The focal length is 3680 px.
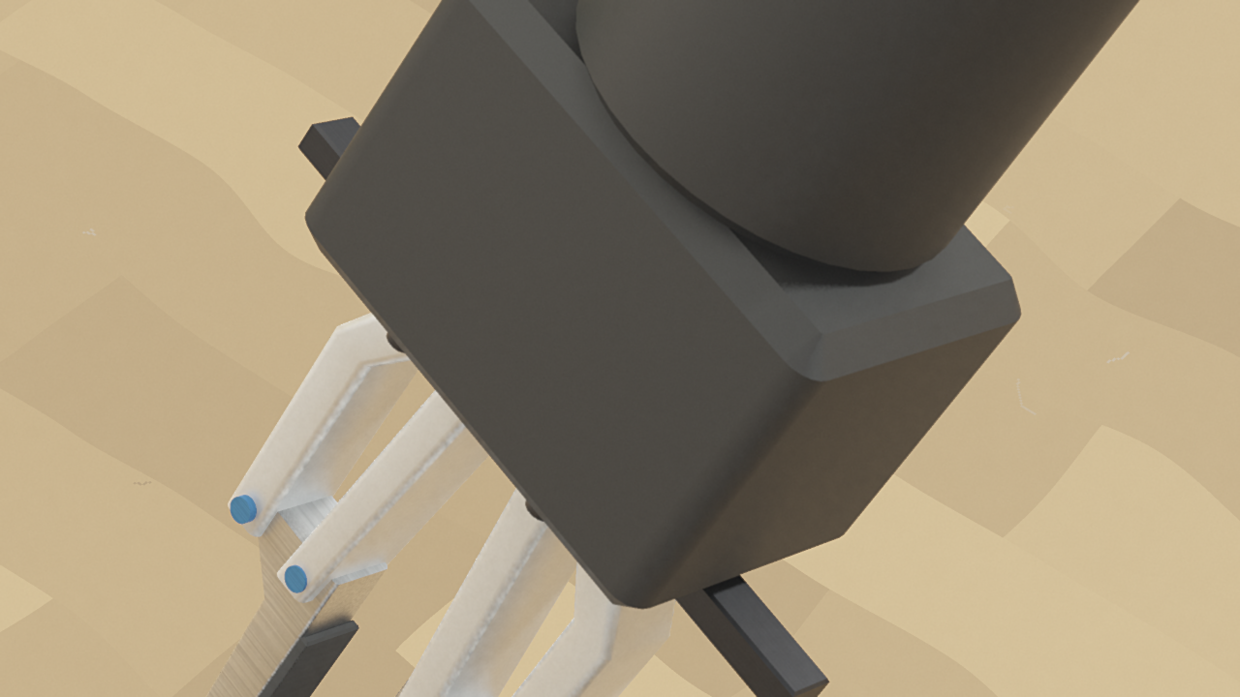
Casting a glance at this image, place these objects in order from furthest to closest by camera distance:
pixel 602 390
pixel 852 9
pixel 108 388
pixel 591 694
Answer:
1. pixel 108 388
2. pixel 591 694
3. pixel 602 390
4. pixel 852 9

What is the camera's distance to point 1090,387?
1022mm

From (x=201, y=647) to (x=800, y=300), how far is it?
488 mm

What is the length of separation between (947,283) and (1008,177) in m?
0.561

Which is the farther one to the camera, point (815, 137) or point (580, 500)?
point (580, 500)

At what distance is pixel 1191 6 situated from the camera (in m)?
1.126

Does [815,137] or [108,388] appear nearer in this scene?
[815,137]

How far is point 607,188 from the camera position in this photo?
1.664 feet

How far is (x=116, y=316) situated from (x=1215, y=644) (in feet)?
1.043

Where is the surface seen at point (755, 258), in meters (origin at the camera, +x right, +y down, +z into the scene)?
(0.018, -0.012, 0.499)

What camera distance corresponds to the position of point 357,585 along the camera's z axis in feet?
1.937

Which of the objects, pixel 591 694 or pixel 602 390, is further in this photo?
pixel 591 694

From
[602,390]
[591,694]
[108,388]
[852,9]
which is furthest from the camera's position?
[108,388]

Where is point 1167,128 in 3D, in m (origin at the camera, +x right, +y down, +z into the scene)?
(0.162, -0.065, 1.091)

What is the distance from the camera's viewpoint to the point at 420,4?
1122mm

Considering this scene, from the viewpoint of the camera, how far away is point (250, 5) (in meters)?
1.121

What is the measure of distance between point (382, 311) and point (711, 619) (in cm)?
6.6

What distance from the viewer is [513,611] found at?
0.566 meters

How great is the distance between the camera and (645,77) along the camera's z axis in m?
0.496

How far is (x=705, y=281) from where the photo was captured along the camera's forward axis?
0.499 meters

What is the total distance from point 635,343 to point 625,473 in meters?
0.019

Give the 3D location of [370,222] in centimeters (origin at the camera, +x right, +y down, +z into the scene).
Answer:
(-3.6, -1.8, 53.6)

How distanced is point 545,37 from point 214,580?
0.482 m
